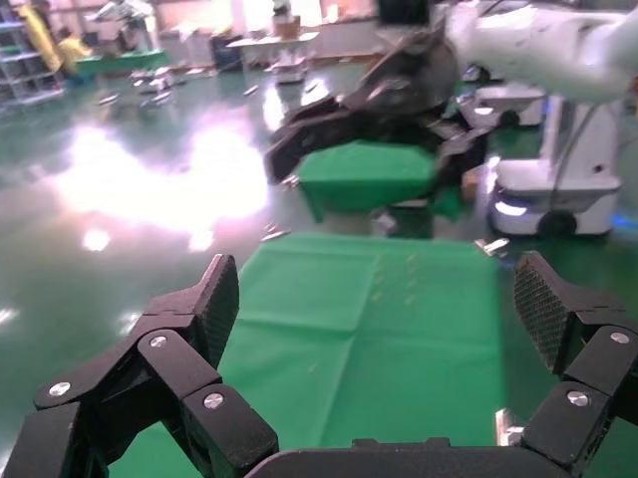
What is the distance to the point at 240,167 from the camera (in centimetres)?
348.0

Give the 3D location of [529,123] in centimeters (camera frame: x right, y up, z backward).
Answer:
(174.1, 95.1, -346.7)

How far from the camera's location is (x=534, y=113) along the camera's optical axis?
341.2cm

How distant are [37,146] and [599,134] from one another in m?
4.491

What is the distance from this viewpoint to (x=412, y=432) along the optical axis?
0.627m

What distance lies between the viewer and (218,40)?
6207 mm

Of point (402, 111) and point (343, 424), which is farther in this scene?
point (343, 424)

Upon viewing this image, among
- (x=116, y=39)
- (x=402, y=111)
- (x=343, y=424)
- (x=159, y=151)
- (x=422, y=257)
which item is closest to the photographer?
(x=402, y=111)

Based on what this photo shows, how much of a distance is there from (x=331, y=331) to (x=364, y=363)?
10.5 centimetres

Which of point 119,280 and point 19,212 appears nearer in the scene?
point 119,280

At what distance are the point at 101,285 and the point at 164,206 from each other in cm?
85.5

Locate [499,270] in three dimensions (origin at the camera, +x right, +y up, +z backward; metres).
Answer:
(0.413, -0.072, -0.963)

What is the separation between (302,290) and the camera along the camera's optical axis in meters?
0.945

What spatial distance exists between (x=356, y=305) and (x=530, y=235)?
5.262 feet

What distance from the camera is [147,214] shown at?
2854 millimetres

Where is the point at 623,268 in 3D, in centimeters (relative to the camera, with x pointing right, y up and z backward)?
(131.5, -12.7, -177.5)

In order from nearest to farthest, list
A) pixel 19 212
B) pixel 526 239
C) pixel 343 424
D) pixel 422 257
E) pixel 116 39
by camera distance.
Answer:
pixel 343 424, pixel 422 257, pixel 526 239, pixel 19 212, pixel 116 39

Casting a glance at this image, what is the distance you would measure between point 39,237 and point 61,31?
458.2 cm

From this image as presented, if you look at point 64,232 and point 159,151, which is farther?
point 159,151

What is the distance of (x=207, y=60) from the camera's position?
6.372m

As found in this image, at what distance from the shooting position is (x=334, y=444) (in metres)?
0.622

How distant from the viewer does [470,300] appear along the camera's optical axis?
87.5 centimetres

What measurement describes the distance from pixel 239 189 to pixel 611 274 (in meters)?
2.304
